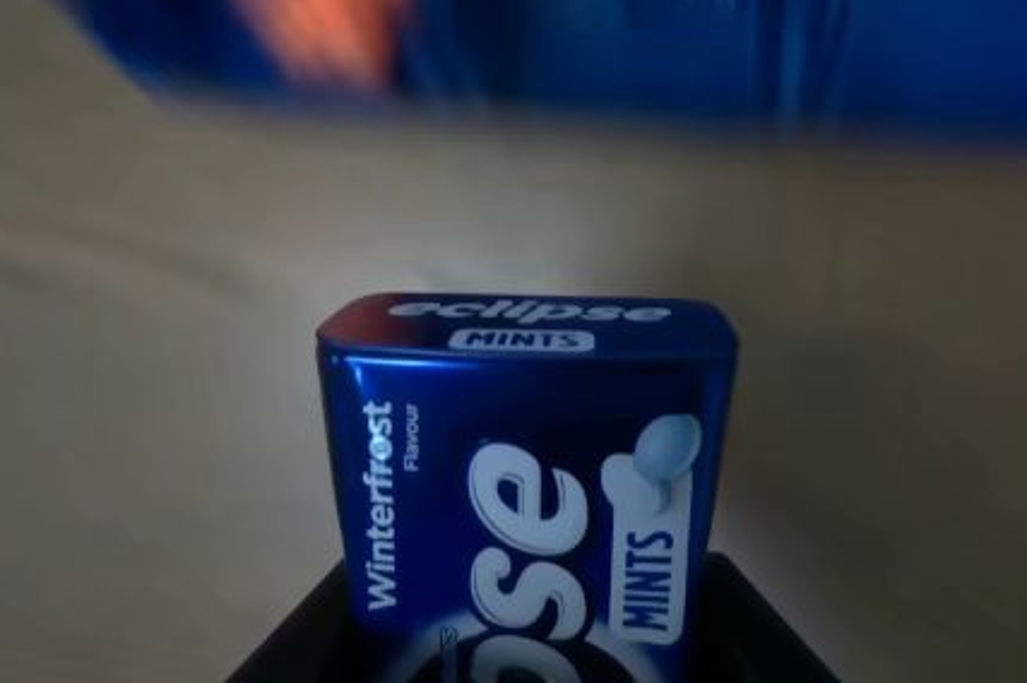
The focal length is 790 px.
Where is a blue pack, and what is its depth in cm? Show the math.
Pixel: (525, 412)
Edges: (340, 518), (710, 518)
Size in the image = 710 - 340 = 370 px
Actual size ≈ 3.4 cm
Distance = focal length × actual size / size in the image = 790 × 3.4 / 370 = 7.3 cm
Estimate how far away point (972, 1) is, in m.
0.22
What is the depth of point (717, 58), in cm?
23.0
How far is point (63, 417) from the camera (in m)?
0.26
